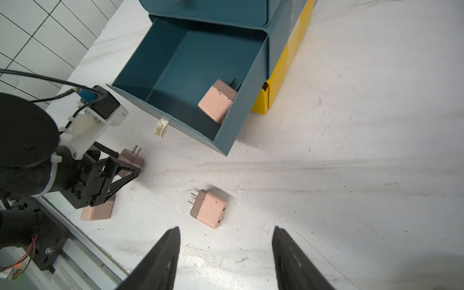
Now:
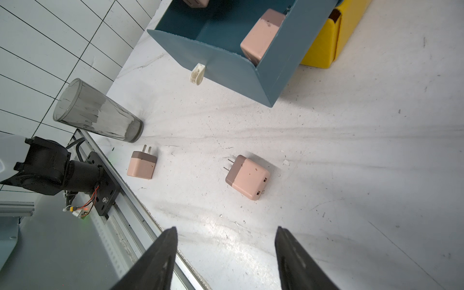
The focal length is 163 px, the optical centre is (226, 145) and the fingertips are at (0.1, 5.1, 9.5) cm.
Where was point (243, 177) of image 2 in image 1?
[206, 210]
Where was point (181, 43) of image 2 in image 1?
[145, 105]
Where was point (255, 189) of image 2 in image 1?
[216, 219]
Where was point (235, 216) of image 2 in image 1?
[200, 244]
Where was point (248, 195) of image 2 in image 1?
[211, 225]
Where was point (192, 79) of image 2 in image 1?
[157, 133]
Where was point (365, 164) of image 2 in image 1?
[292, 189]
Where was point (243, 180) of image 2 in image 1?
[206, 212]
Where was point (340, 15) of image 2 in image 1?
[268, 85]
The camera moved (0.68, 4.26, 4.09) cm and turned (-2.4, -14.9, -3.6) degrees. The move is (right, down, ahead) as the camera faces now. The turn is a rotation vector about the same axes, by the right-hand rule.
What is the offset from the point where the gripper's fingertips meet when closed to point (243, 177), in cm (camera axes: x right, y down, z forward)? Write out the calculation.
Match in image 1: (206, 210)
Lens distortion: small, but non-square pixels can throw off triangulation
Depth by eye: about 21.0 cm
Right of the camera: about 2.2 cm
Down from the camera: about 3.9 cm
From the fingertips = (right, down, depth) - fingertips = (2.2, 3.9, 21.0) - (0.1, 5.1, 9.5) = (2.1, -1.2, 11.5) cm
Would the fingertips close on that exact spot? no
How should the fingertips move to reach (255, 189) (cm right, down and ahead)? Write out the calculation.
Match in image 1: (216, 219)
Lens distortion: small, but non-square pixels can throw off triangulation
Depth by eye: about 20.0 cm
Right of the camera: about 3.6 cm
Down from the camera: about 5.1 cm
From the fingertips = (right, down, depth) - fingertips = (3.6, 5.1, 20.0) - (0.1, 5.1, 9.5) = (3.5, 0.0, 10.5) cm
Would the fingertips close on that exact spot? no
